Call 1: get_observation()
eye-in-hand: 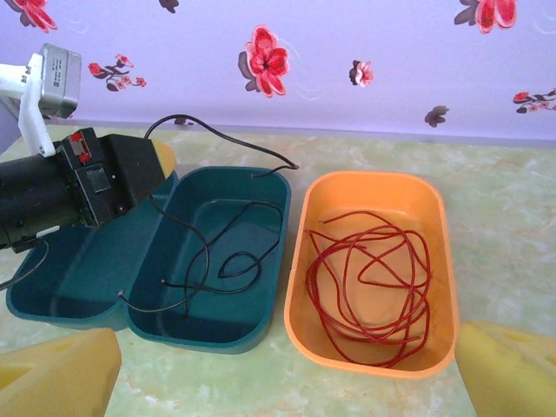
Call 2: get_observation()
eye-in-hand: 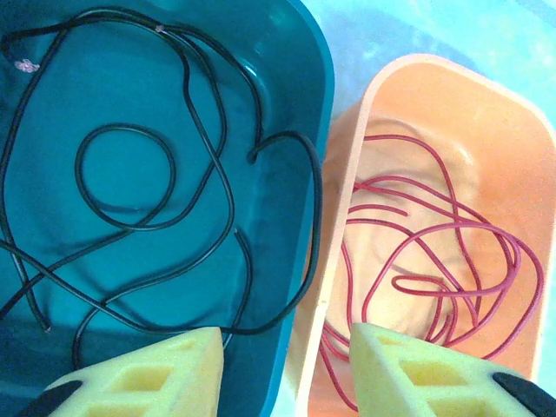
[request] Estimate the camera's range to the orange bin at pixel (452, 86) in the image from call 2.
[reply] 0.212 m
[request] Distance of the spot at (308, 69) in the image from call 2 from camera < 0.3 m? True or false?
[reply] true
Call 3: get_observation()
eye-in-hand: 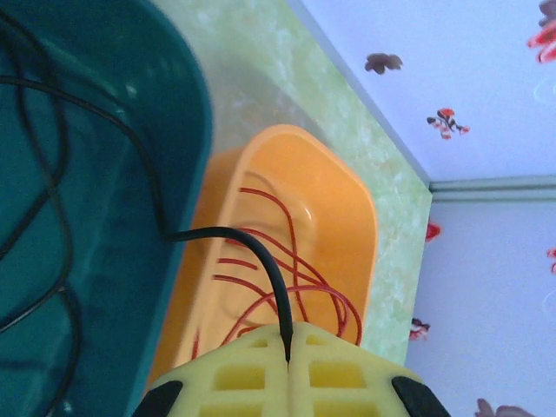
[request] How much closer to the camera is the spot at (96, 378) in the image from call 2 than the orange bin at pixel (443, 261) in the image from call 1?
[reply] 0.290 m
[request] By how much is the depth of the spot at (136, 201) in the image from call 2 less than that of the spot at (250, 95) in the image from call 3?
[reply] 0.069 m
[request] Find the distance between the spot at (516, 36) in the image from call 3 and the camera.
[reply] 0.316 m
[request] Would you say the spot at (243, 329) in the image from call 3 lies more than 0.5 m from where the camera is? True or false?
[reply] false
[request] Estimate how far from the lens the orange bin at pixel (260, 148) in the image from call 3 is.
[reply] 0.199 m
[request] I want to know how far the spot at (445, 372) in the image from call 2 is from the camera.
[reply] 0.070 m
